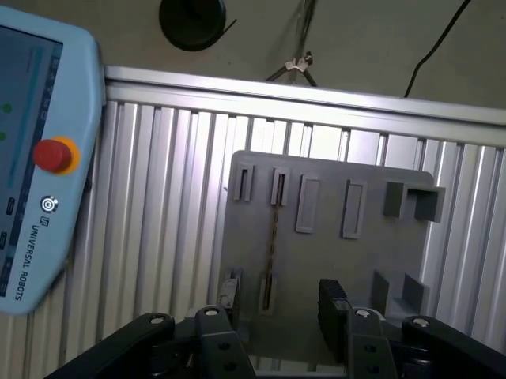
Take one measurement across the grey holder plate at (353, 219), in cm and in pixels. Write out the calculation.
True size ~ 20.5 cm
Edges: (222, 249), (418, 273)
Size in pixels = sqrt((418 - 222)**2 + (273 - 249)**2) = 197 px
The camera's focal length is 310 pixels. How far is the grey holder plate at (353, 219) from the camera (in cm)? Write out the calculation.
Distance = focal length * true size / size in pixels = 310 * 20.5 / 197 = 32.3 cm
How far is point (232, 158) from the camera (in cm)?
32.1
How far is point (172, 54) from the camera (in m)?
1.12
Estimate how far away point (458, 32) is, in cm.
106.2
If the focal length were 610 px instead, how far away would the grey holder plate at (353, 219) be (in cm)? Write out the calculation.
Distance = focal length * true size / size in pixels = 610 * 20.5 / 197 = 63.5 cm
